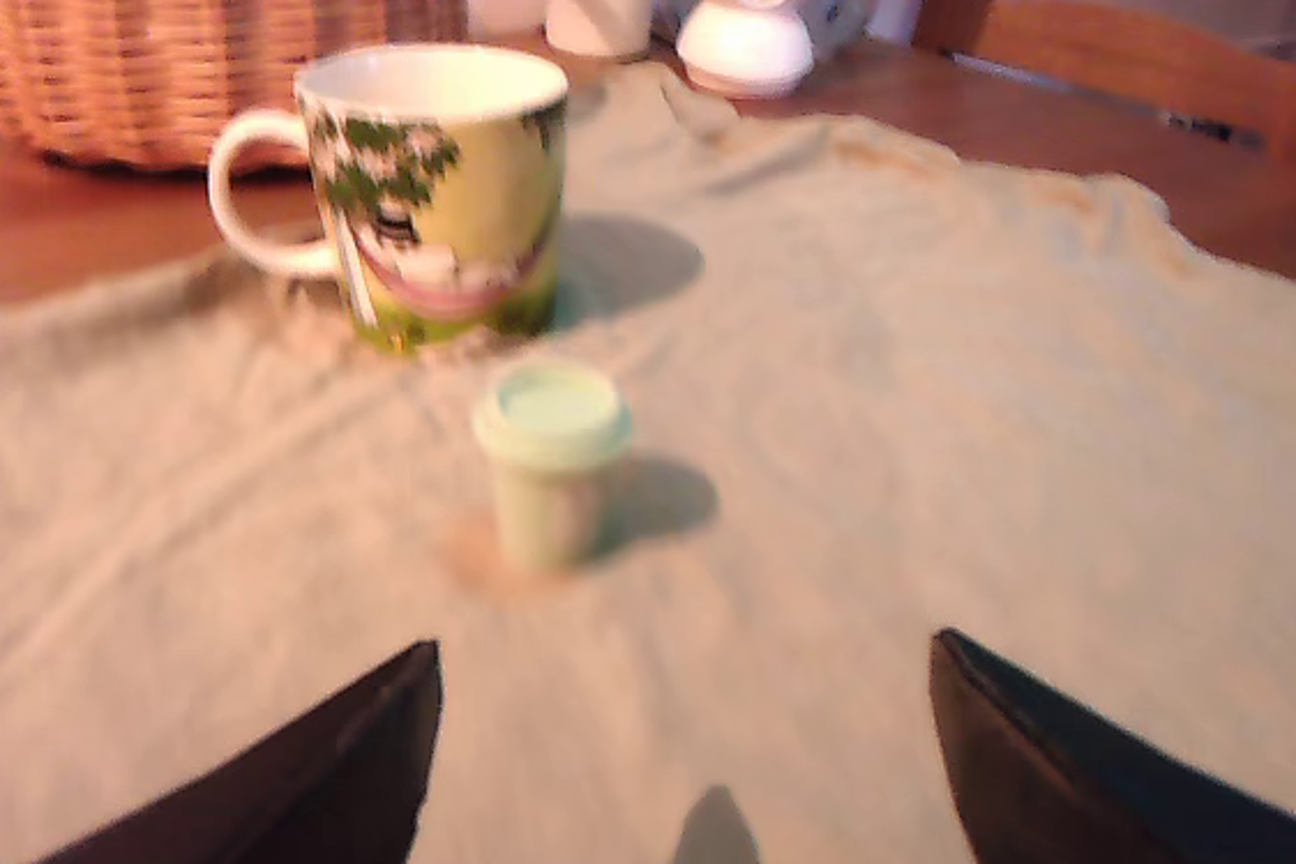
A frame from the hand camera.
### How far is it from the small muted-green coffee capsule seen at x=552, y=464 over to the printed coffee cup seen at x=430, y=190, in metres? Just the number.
0.113

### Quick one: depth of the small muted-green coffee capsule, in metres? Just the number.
0.222

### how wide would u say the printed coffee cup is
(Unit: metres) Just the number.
0.106

